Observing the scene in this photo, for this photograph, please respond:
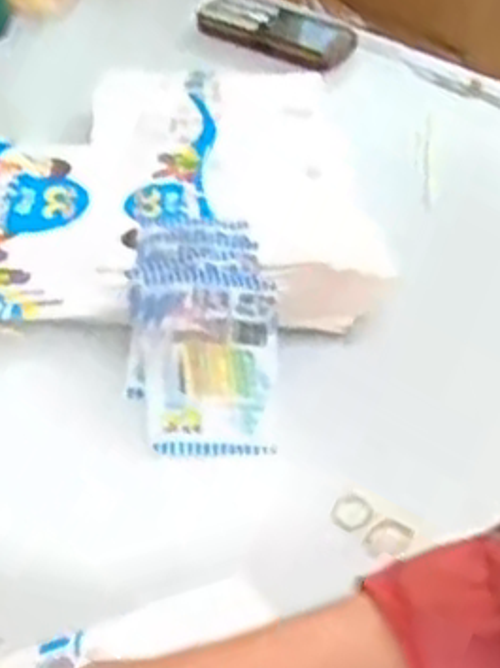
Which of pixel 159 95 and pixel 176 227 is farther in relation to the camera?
pixel 159 95

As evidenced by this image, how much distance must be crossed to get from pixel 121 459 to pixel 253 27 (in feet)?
1.632

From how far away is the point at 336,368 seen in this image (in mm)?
679

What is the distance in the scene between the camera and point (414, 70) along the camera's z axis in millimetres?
964

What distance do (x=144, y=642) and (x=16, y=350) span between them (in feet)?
0.675

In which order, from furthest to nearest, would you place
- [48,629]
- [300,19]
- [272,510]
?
1. [300,19]
2. [272,510]
3. [48,629]

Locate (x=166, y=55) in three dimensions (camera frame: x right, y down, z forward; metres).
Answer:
(-0.063, -0.218, 0.960)

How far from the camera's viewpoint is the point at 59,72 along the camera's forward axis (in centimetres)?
96.6

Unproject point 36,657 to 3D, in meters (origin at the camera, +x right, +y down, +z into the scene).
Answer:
(-0.089, 0.137, 0.511)

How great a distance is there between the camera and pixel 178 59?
0.951 m

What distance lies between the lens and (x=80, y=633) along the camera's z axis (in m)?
0.518

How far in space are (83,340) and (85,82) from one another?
1.153ft

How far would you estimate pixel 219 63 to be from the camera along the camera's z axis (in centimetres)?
97.4

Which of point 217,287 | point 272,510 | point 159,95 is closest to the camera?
point 272,510

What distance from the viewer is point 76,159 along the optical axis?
2.614ft

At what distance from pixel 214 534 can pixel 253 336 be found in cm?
12.9

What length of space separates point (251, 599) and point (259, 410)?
0.430 ft

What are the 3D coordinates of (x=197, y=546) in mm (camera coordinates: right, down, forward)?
(-24, 99, 558)

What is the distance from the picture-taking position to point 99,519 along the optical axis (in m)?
0.561

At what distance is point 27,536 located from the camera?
551 mm

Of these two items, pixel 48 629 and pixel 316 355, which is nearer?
pixel 48 629

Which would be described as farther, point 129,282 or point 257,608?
point 129,282

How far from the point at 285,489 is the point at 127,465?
0.261 ft
